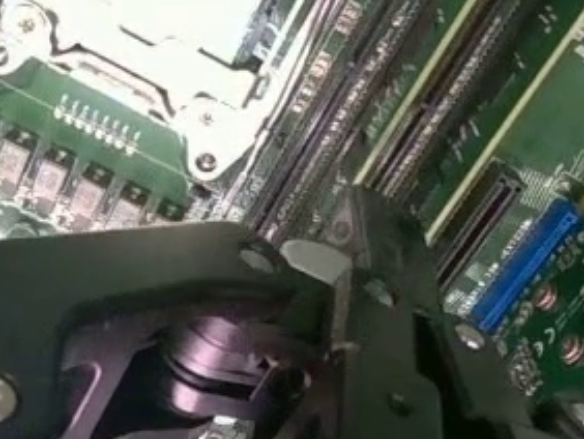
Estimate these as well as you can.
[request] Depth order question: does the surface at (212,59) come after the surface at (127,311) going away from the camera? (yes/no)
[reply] yes
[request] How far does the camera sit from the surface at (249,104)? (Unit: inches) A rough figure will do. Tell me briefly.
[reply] Roughly 8 in.
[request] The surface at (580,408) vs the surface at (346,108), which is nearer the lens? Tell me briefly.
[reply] The surface at (580,408) is nearer.
